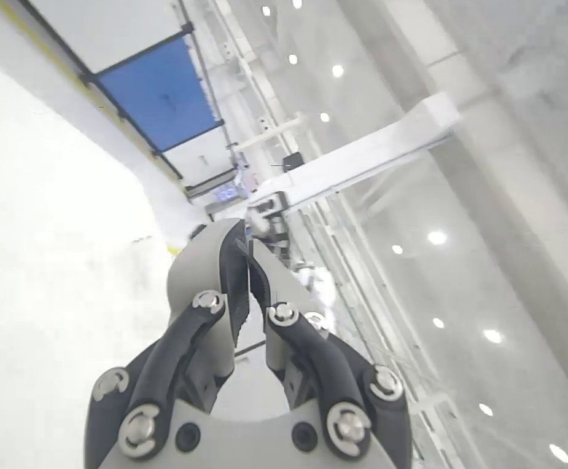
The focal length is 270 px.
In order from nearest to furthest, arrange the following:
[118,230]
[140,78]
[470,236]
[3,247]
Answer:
[3,247] → [118,230] → [140,78] → [470,236]

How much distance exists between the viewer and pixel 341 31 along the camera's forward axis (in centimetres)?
371.0

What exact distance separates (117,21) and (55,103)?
63.6cm

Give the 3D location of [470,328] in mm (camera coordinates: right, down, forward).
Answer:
(2281, 1179, 3981)

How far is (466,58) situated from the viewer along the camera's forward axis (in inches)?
112.98

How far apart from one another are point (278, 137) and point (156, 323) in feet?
15.341

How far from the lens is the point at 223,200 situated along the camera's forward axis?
3.792 meters

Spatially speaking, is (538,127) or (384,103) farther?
(384,103)

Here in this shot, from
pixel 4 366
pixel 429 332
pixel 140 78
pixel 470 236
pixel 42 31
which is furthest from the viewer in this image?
pixel 429 332

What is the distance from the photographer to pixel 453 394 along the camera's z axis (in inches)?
184.65

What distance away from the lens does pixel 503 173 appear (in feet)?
9.088

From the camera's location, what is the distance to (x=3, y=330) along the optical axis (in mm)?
215

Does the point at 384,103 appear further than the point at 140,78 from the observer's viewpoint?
Yes

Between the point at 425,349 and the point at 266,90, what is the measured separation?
16.394 feet

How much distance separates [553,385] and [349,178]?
2963 mm

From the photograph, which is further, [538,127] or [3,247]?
[538,127]

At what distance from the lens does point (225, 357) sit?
0.091 meters

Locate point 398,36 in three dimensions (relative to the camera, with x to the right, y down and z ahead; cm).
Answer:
(115.6, -209.6, 306.1)

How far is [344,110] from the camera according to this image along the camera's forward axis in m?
4.187

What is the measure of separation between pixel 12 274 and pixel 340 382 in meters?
0.341

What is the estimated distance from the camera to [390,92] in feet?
11.386

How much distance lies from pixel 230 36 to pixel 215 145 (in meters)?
2.995

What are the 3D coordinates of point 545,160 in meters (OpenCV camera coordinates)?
(2.141, -0.636, 2.693)
